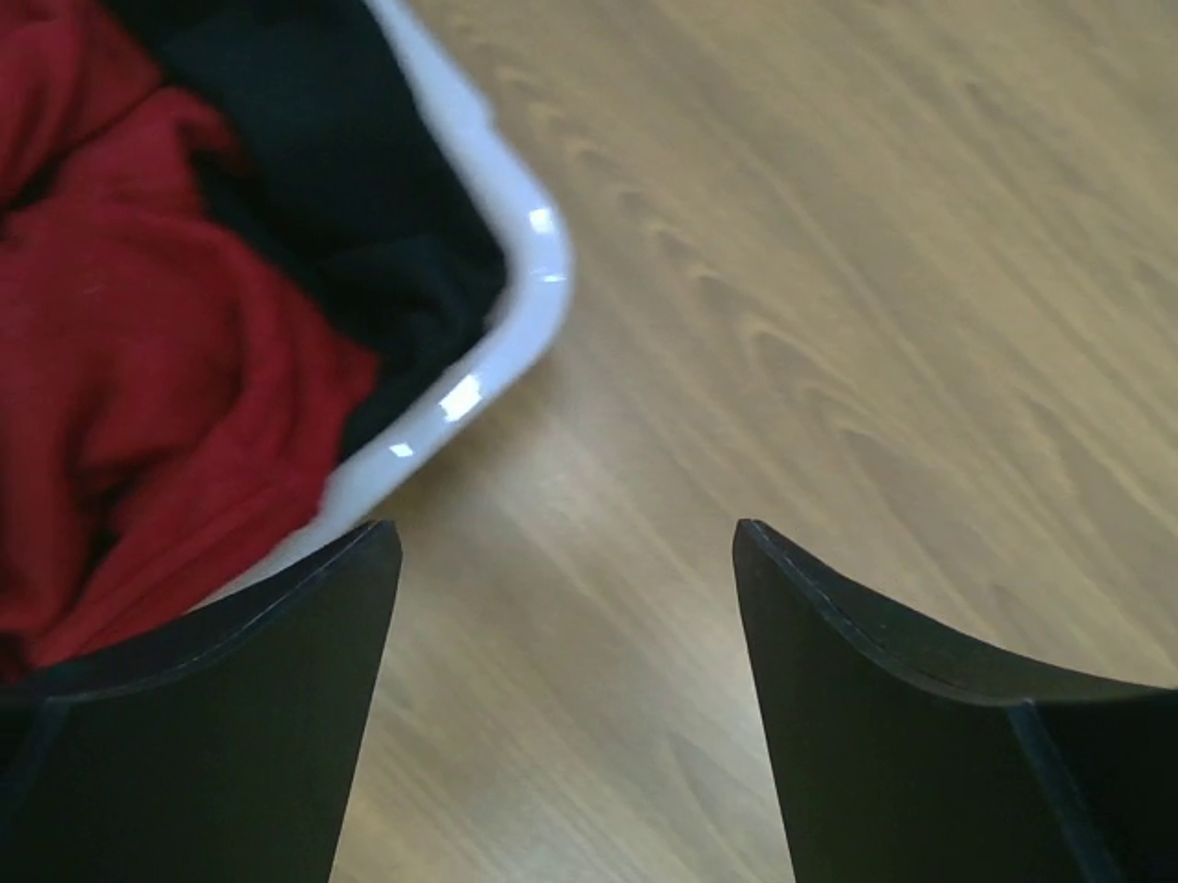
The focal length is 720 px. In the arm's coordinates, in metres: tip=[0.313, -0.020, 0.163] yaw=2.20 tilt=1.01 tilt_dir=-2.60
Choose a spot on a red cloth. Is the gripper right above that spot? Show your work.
Red cloth: at (148, 368)
Spot straight below the gripper: (528, 541)
Gap right in the image ≈ -0.095 m
Gap up in the image ≈ 0.039 m
Image right, in the arm's axes = (cos(yaw), sin(yaw)) = (cos(2.20), sin(2.20)) = (-0.589, 0.808)
Image up, in the arm's axes = (-sin(yaw), cos(yaw)) = (-0.808, -0.589)
Move = gap right * image right + gap up * image up = -0.095 * (-0.589, 0.808) + 0.039 * (-0.808, -0.589) = (0.024, -0.100) m
Target = tip + move = (0.313, -0.020) + (0.024, -0.100) = (0.337, -0.120) m
Length of the move = sqrt(0.024^2 + (-0.100)^2) = 0.103 m
Lined up (within 0.02 m)? 0.103 >= 0.02, so no
